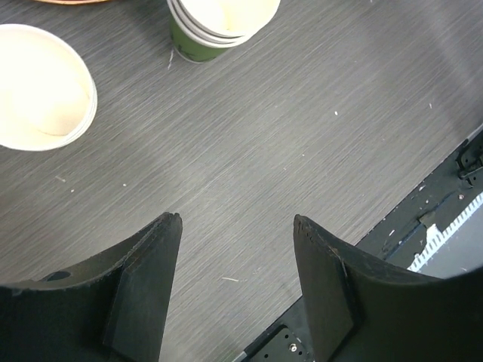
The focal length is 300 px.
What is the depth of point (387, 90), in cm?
45.6
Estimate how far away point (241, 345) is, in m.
0.422
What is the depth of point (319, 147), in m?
0.428
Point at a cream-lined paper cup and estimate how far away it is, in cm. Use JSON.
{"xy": [41, 87], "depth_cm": 28.5}
